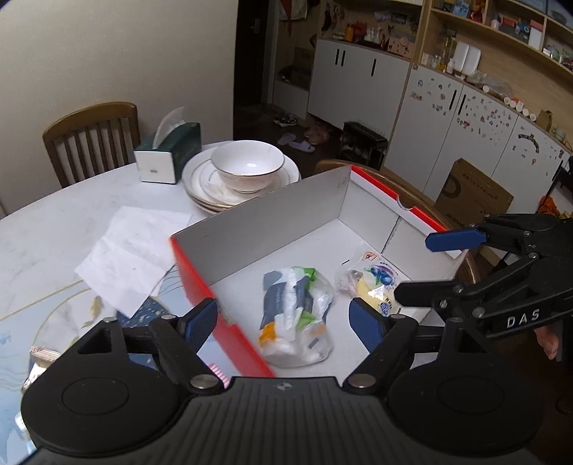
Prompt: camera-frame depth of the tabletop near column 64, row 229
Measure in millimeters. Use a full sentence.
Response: The distance from the camera to the tabletop near column 64, row 229 is 367 mm.

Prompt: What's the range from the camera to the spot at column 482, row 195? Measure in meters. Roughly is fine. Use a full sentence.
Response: The spot at column 482, row 195 lies at roughly 1.23 m from the camera.

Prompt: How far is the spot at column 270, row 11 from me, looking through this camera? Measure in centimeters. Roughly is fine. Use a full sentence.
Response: The distance from the camera to the spot at column 270, row 11 is 211 cm.

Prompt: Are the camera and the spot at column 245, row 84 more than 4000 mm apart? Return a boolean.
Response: false

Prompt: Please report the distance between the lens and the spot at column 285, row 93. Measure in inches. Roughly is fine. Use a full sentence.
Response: The spot at column 285, row 93 appears at a camera distance of 103 in.

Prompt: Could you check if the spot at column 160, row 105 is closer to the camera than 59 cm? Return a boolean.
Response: false

